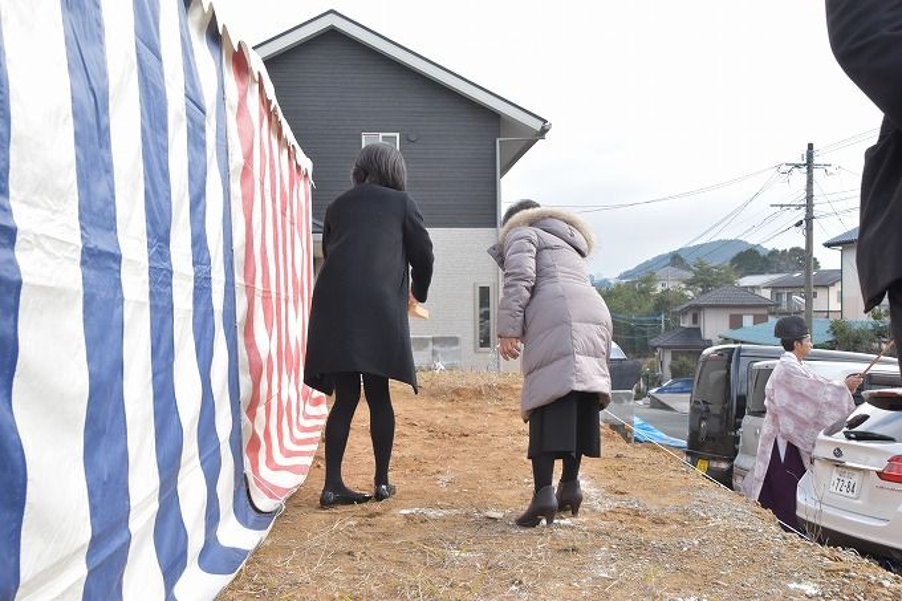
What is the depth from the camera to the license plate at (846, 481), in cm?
515.6
